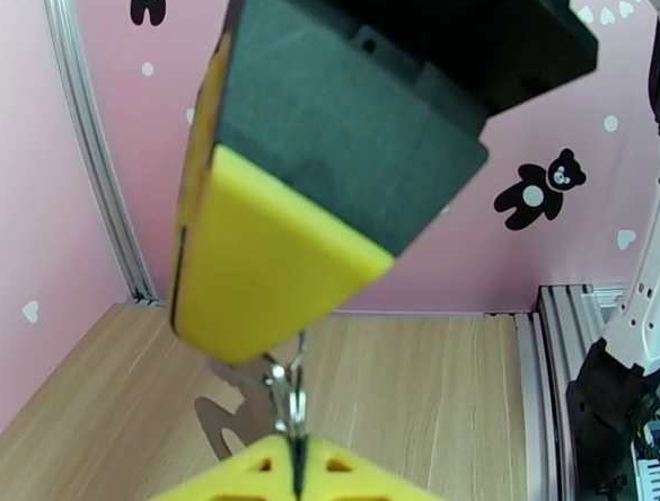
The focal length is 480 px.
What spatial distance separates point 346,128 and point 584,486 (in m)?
0.46

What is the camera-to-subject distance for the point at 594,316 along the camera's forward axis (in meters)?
0.60

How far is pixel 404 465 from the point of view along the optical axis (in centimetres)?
46.0

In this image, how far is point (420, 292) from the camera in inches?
29.55

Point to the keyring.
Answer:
(288, 392)

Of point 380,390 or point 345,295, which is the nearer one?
point 345,295

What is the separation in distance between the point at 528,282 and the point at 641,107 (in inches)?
12.76

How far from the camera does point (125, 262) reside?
85.4cm

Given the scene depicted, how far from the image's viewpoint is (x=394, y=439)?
494 mm

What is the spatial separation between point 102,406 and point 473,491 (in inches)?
19.53

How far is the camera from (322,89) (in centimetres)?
7.8

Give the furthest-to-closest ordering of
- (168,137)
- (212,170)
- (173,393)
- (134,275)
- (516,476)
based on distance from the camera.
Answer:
(134,275) → (168,137) → (173,393) → (516,476) → (212,170)

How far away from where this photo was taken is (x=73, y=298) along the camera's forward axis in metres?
0.73

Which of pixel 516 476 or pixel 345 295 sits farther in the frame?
pixel 516 476

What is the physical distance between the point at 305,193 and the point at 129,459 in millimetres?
558

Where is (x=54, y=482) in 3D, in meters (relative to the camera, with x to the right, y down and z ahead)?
(-0.339, 0.301, 0.461)

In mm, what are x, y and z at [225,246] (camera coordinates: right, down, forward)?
(-17, -1, 75)

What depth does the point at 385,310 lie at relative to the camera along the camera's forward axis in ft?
2.56
